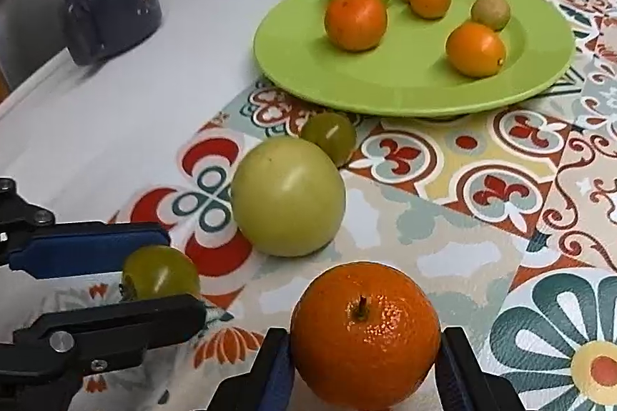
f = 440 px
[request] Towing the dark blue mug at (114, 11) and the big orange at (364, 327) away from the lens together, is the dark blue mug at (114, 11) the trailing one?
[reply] no
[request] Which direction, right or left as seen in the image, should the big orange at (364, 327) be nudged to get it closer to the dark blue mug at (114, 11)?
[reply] left
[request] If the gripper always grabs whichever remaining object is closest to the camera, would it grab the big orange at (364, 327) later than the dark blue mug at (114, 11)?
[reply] no
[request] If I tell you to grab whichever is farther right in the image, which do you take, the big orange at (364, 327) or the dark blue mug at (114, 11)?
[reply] the big orange
